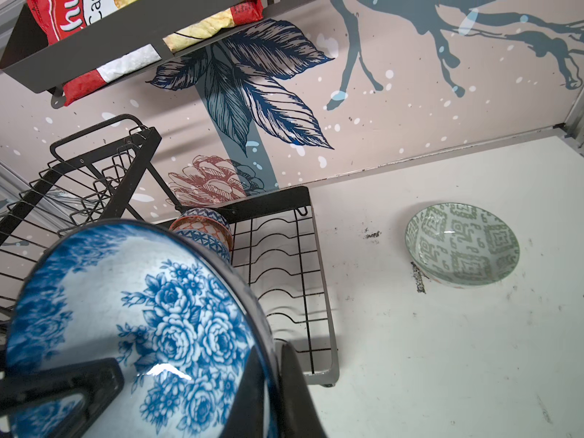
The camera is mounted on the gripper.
the grey-green bowl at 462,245 fingertip range ... 14.7 in.
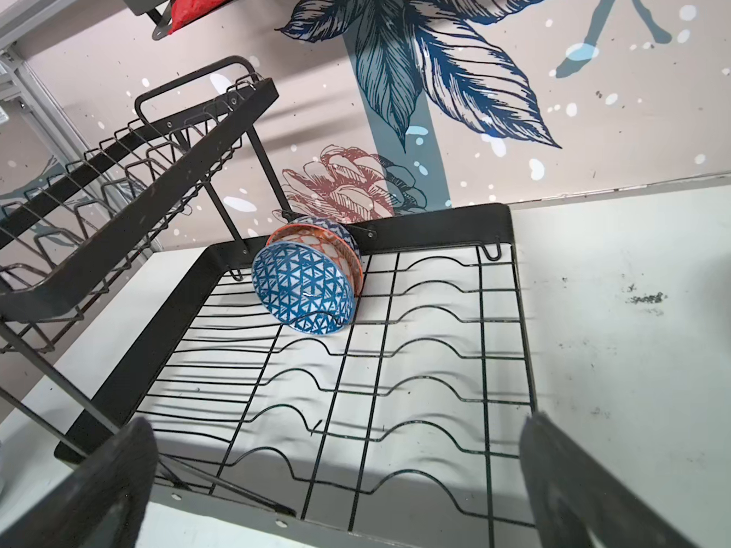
the blue geometric bowl at 303,291 fingertip range ... 12.3 in.
